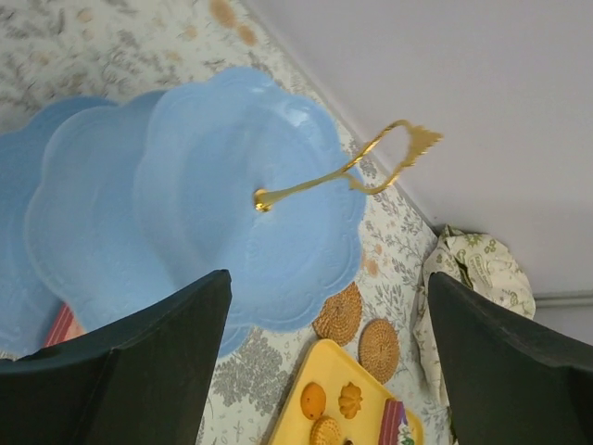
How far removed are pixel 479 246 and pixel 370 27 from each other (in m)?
0.490

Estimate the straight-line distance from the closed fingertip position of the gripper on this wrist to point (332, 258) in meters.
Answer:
0.120

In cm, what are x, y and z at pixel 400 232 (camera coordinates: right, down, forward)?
(19.3, 1.8, 72.1)

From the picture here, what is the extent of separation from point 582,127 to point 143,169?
0.601 m

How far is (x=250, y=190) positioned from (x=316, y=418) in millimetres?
373

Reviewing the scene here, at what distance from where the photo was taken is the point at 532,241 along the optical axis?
0.777m

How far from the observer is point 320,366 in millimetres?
523

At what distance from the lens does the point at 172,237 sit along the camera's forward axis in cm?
20.5

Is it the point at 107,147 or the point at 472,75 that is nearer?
the point at 107,147

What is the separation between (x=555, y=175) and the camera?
62.0 centimetres

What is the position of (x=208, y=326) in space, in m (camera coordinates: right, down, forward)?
(-0.027, 0.033, 0.129)

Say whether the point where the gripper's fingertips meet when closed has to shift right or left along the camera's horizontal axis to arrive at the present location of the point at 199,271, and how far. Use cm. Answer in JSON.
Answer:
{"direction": "left", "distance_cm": 6.2}

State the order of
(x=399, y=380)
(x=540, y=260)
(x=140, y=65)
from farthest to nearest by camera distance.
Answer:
(x=540, y=260)
(x=399, y=380)
(x=140, y=65)

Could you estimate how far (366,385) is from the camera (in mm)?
576

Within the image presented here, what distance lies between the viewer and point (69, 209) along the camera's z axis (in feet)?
0.857

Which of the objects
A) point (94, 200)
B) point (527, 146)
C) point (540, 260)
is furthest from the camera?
point (540, 260)

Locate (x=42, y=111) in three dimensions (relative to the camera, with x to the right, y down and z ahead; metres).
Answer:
(-0.208, -0.091, 0.348)

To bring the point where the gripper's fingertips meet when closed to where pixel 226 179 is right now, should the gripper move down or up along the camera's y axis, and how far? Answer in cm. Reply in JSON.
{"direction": "up", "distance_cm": 4.5}

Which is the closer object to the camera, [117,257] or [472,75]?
[117,257]

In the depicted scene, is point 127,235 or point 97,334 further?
point 127,235

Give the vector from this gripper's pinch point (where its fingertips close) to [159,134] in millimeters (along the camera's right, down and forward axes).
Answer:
(-80, -64, 56)

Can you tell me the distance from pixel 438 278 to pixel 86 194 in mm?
233

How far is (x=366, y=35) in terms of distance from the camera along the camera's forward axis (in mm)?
548

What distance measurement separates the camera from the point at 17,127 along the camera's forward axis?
0.349 m

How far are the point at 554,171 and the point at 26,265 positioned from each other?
2.315ft

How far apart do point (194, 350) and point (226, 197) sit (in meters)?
0.125

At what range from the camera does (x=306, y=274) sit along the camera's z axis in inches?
10.05
